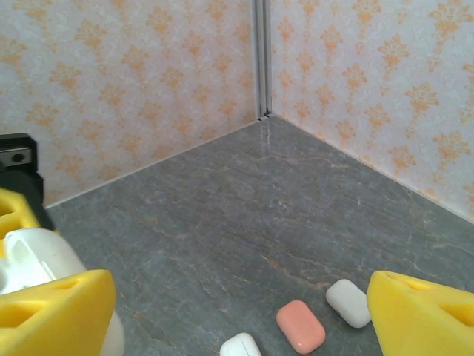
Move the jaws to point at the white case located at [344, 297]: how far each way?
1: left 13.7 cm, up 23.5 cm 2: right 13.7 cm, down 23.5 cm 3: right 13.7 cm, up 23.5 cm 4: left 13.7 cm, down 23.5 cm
2: right 13.7 cm, down 23.5 cm

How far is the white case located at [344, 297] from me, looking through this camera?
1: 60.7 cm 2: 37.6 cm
2: 37.6 cm

